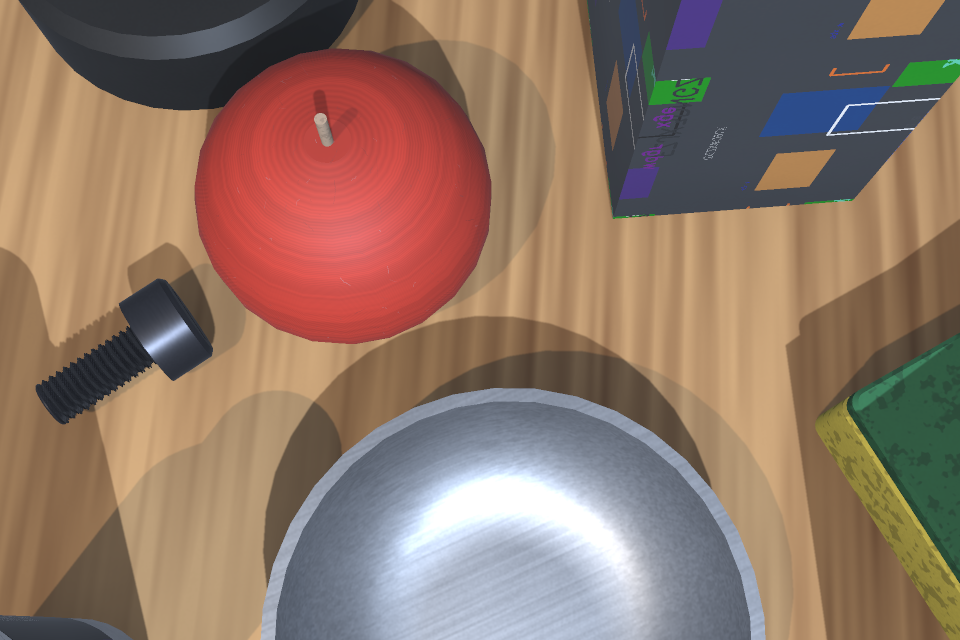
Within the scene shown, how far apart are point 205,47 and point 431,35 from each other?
0.07 metres

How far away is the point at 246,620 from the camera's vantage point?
263mm

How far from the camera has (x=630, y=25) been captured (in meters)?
0.24

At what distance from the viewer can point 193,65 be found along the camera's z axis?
0.27 m

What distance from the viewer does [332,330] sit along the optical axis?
0.24m

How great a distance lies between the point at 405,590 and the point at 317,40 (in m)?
0.14

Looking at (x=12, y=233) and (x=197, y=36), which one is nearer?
(x=197, y=36)

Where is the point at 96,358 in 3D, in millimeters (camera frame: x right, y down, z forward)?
(-91, 9, 265)

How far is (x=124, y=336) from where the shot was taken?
26.7 centimetres

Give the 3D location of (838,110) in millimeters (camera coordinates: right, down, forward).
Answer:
(76, -44, 236)

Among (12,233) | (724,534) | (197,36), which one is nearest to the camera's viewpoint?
(724,534)

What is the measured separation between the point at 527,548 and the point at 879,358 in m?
0.10

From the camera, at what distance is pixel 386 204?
228 mm

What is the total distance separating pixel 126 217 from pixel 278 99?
78 millimetres

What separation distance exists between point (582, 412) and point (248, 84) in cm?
10.2

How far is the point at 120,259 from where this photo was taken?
0.29 metres

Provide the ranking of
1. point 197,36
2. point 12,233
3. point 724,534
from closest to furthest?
point 724,534
point 197,36
point 12,233

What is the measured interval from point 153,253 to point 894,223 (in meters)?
0.19

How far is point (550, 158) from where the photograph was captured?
29.5 cm

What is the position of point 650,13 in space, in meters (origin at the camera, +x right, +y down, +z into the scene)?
(0.033, -0.060, 0.217)

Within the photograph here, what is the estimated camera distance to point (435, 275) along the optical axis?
24.0 centimetres

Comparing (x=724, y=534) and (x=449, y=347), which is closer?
(x=724, y=534)
